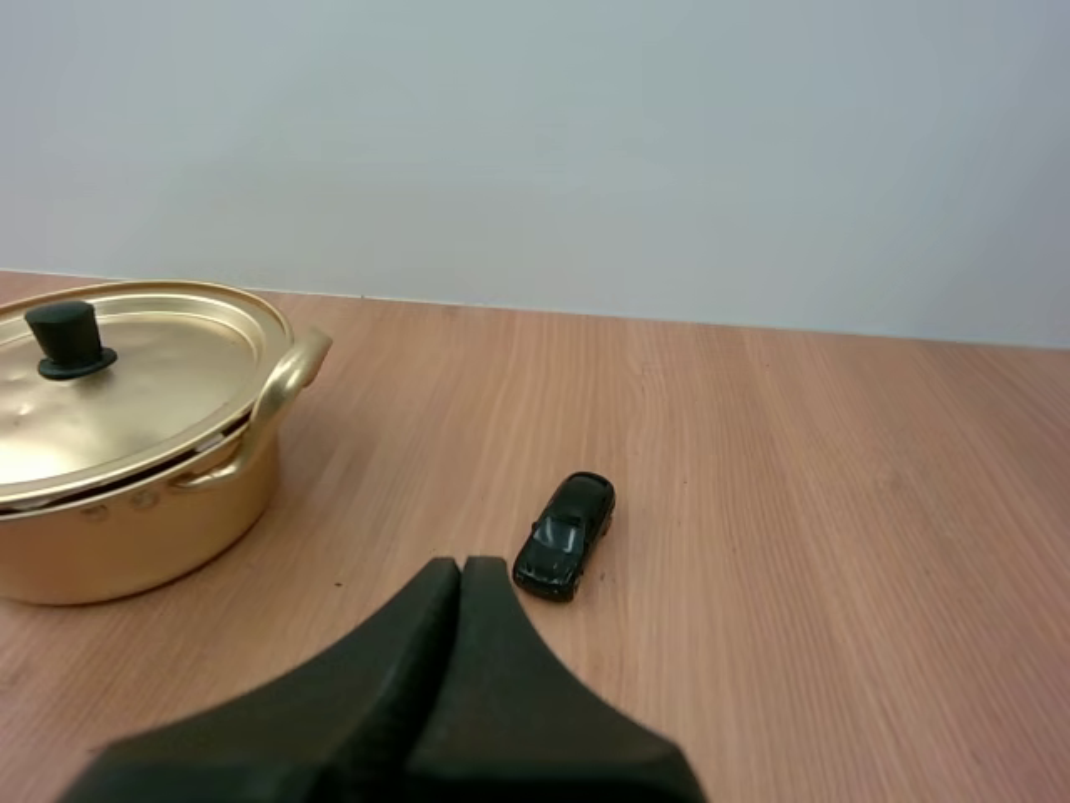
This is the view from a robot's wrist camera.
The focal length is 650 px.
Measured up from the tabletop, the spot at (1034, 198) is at 10.6 cm.
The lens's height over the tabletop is 22.0 cm.
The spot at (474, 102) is 14.3 cm above the tabletop.
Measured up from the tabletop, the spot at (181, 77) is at 15.0 cm.
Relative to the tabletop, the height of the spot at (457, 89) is 15.0 cm.
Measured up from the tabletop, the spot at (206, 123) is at 12.2 cm.
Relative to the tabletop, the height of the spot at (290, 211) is 6.4 cm.
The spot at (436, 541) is 0.0 cm above the tabletop.
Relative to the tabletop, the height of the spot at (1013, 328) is 1.5 cm.
